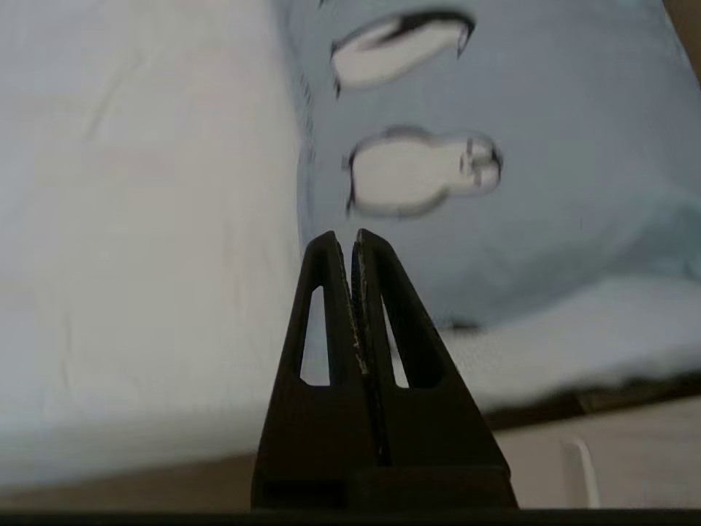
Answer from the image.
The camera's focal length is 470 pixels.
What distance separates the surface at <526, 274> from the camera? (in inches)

14.0 in

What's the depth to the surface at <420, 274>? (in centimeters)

35.5 cm

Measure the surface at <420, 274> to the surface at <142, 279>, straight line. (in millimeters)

303 mm

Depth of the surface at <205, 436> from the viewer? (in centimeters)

48.7 cm

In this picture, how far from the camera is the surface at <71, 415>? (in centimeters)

45.6 cm

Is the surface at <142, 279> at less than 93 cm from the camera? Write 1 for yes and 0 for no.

1

